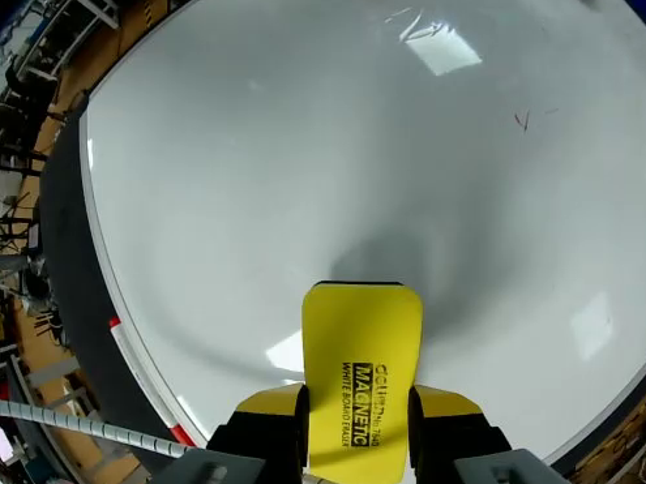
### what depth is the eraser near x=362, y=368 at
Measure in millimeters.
100 millimeters

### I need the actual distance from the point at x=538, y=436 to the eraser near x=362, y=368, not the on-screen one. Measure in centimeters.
18.1 centimeters

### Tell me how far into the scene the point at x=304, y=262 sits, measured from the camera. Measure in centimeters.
15.8 centimeters

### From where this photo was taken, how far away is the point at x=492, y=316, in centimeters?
13.8 centimeters

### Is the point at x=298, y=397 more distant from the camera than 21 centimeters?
no

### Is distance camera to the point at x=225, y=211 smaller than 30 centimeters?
yes

